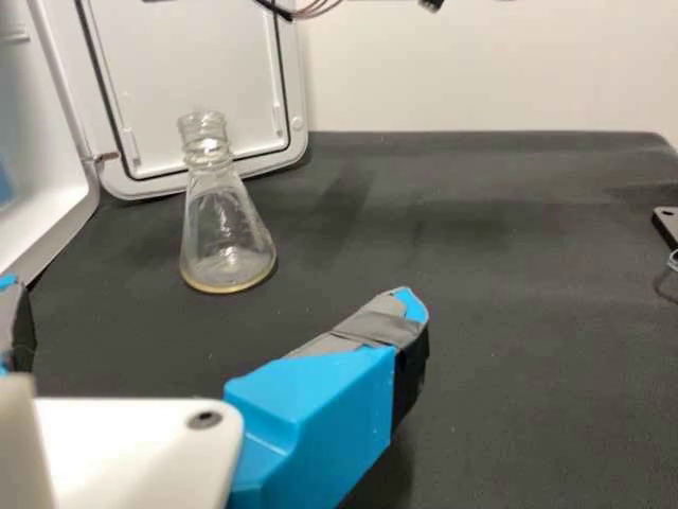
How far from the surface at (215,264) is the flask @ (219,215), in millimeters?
approx 39 mm

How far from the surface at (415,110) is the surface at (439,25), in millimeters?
approx 119 mm

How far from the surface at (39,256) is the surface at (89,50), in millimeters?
approx 212 mm

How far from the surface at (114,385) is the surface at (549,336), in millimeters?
approx 279 mm

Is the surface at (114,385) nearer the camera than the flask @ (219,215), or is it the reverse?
The surface at (114,385) is nearer.

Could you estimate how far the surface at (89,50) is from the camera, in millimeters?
Depth: 477 mm.

